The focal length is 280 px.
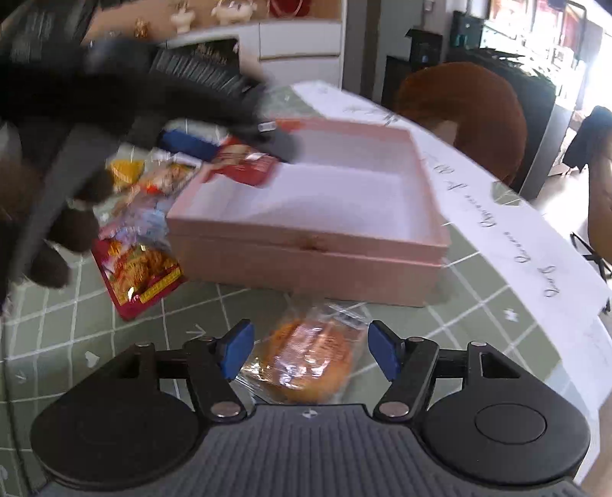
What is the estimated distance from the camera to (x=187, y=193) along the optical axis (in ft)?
0.675

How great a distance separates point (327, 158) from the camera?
343 mm

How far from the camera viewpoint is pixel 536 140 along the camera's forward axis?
123.7 centimetres

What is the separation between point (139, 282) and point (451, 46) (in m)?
2.375

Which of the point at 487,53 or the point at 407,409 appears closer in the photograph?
the point at 407,409

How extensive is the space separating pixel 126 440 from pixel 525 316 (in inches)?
11.33

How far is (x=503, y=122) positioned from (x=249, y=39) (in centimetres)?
107.6

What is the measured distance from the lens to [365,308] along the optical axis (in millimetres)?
214

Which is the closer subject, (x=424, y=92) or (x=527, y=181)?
(x=424, y=92)

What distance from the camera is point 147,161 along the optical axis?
371mm

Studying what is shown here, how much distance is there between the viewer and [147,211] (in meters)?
0.244

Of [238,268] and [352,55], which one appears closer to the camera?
[238,268]

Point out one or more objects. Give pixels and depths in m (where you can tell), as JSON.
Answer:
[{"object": "bench", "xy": [478, 306], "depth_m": 0.214}, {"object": "wrapped bun", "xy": [306, 363]}]

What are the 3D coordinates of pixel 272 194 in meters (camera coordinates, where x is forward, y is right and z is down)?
(0.308, -0.041, -0.071)

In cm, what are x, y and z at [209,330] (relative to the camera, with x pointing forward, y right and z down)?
(19.8, -7.5, 5.4)

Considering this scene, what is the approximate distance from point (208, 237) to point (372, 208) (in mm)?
175

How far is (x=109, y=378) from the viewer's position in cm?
5.7

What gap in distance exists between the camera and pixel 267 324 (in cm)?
20.4
